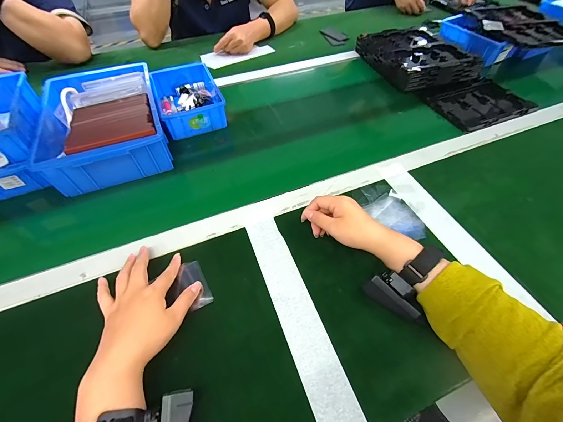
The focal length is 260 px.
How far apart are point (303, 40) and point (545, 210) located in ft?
2.561

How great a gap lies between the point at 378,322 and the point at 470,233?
0.226 m

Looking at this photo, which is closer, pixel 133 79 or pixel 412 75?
pixel 133 79

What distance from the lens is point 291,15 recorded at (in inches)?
35.38

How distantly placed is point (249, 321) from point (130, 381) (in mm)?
140

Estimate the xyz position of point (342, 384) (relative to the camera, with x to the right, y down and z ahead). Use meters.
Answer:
(0.071, 0.200, 0.299)

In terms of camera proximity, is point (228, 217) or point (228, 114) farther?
point (228, 114)

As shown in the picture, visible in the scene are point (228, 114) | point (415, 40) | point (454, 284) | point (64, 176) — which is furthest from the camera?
point (228, 114)

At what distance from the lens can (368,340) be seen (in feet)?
1.069

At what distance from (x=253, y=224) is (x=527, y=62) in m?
1.042

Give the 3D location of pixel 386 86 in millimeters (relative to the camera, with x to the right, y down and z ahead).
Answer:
(297, -353, 731)

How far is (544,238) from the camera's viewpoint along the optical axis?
40.1 centimetres

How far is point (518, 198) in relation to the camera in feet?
1.503

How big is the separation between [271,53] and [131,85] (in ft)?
1.496

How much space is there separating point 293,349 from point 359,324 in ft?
0.297

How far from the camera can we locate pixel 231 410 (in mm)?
293

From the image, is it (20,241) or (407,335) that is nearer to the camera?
(407,335)

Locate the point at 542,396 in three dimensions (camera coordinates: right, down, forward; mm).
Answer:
(242, 172, 240)

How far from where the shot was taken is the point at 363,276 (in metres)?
0.363

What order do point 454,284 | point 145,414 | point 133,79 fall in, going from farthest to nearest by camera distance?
point 133,79 → point 454,284 → point 145,414

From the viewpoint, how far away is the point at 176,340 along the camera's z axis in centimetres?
33.8

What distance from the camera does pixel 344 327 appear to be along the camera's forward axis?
0.334m

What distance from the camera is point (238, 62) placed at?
0.781m
